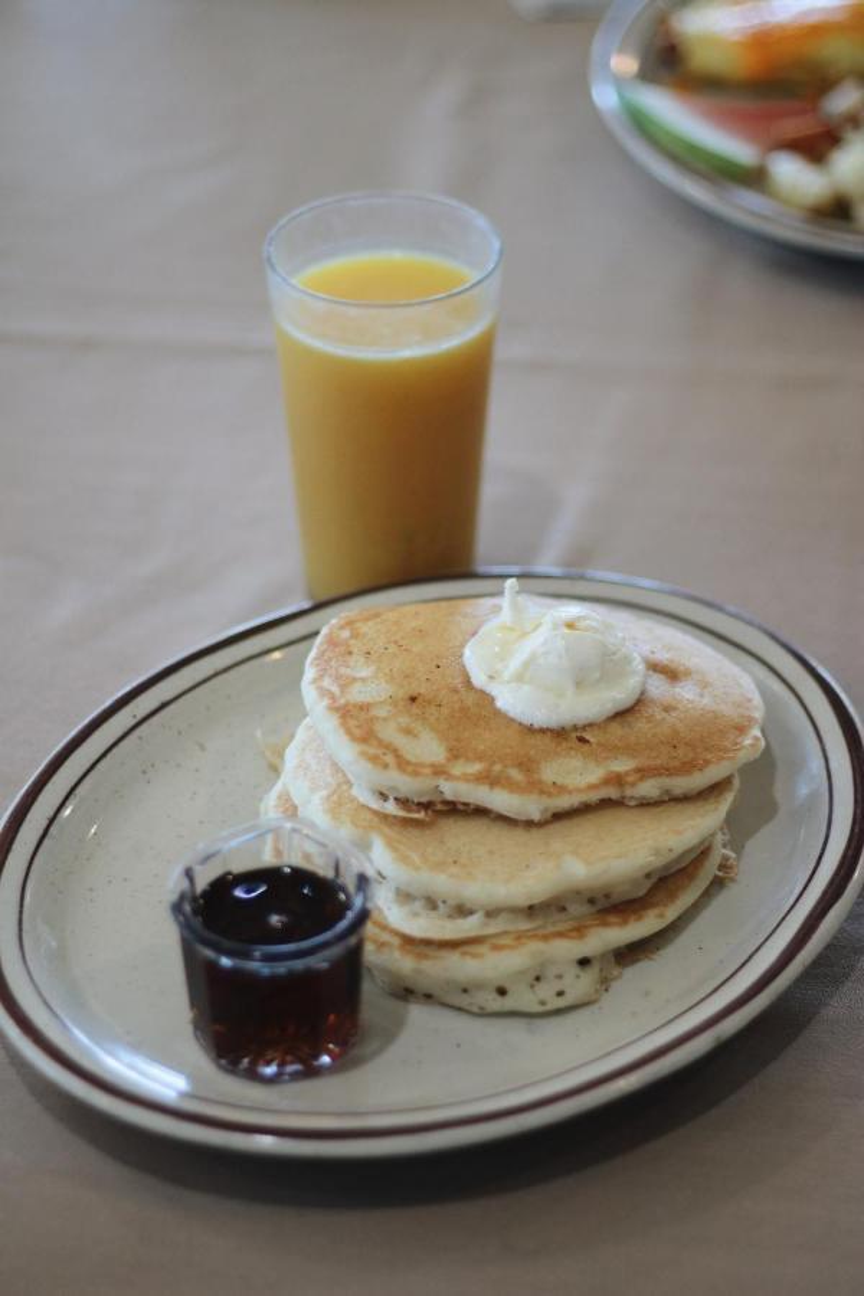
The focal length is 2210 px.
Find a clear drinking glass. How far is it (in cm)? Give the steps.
Position in the image: (383, 380)
Opposite edges: (383, 582), (386, 193)
Size in pixels = sqrt((386 - 383)^2 + (582 - 193)^2) = 389 px
Real size ≈ 12.6 cm
Depth = focal length * real size / size in pixels = 2210 * 12.6 / 389 = 71.6 cm
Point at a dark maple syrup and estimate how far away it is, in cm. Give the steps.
Position in the image: (272, 971)
Opposite edges: (261, 870), (287, 1077)
Size in pixels = sqrt((287 - 261)^2 + (1077 - 870)^2) = 209 px
Real size ≈ 5.1 cm
Depth = focal length * real size / size in pixels = 2210 * 5.1 / 209 = 53.9 cm
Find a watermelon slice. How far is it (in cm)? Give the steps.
Position in the image: (689, 131)
Opposite edges: (618, 87), (758, 173)
Size in pixels = sqrt((758 - 618)^2 + (173 - 87)^2) = 164 px
Real size ≈ 6.7 cm
Depth = focal length * real size / size in pixels = 2210 * 6.7 / 164 = 90.3 cm
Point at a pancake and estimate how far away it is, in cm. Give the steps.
Position in the image: (496, 850)
Opposite edges: (262, 811), (686, 863)
Size in pixels = sqrt((686 - 262)^2 + (863 - 811)^2) = 427 px
Real size ≈ 10.8 cm
Depth = focal length * real size / size in pixels = 2210 * 10.8 / 427 = 55.9 cm
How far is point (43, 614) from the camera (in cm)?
72.1
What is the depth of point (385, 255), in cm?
73.0
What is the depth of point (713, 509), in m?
0.78
